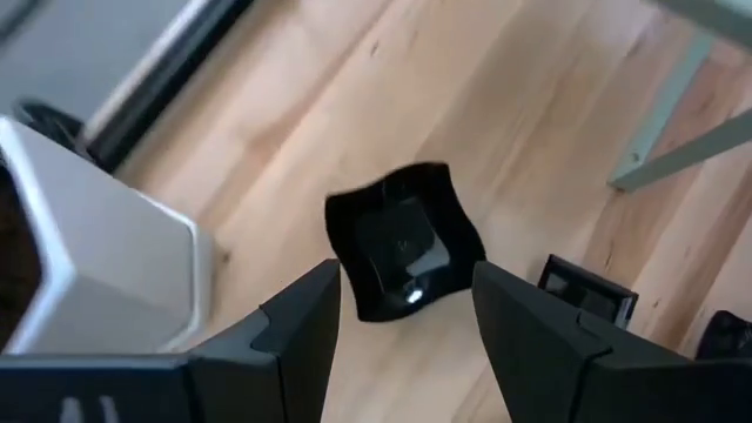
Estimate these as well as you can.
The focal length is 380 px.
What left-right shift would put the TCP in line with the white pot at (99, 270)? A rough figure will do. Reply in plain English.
Approximately 0.13 m left.
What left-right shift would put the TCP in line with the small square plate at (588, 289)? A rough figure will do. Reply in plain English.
Approximately 0.13 m right.
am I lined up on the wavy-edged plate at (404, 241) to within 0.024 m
no
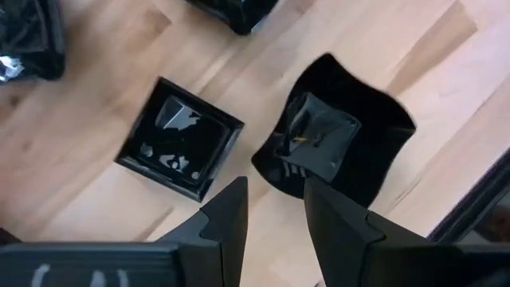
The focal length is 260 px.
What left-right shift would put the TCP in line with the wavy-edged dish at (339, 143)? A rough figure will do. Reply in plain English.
Approximately 0.05 m right.
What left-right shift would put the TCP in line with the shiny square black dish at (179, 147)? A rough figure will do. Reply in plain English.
Approximately 0.06 m left.
